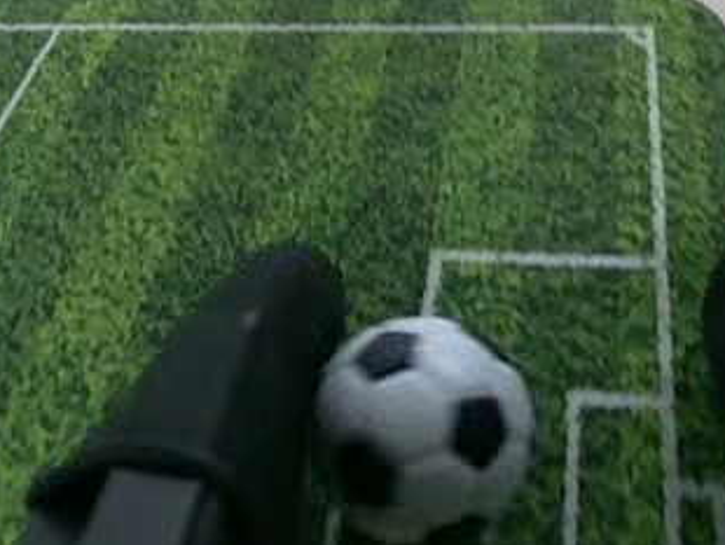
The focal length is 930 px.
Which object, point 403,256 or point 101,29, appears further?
point 101,29

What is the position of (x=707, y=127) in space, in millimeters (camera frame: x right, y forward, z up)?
(50, 129, 21)

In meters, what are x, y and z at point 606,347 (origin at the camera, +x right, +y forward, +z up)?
(0.029, 0.107, -0.009)

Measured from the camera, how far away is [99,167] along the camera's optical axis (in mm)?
141

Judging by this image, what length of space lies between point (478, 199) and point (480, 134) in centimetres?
1.3

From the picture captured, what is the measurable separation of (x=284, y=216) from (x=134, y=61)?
4.7 cm

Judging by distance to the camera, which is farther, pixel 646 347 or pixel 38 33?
pixel 38 33

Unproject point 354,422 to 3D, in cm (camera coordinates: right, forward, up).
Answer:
(-0.1, 9.0, -1.4)

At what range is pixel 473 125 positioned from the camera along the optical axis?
13.5 cm

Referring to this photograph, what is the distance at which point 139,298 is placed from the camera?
4.88 inches

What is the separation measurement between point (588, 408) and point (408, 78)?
6.4cm

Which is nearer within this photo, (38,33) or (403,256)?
(403,256)

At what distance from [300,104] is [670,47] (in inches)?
2.31

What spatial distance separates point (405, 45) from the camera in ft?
0.488

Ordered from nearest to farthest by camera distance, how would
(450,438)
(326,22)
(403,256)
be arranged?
(450,438), (403,256), (326,22)

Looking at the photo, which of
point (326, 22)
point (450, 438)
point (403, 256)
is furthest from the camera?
point (326, 22)

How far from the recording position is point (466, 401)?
88 millimetres

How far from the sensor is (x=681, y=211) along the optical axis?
11.9 cm

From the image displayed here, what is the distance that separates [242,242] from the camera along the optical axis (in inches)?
5.01

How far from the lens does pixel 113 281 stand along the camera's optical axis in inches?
4.98

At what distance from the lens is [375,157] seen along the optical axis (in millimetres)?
134

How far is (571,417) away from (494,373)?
0.056 feet
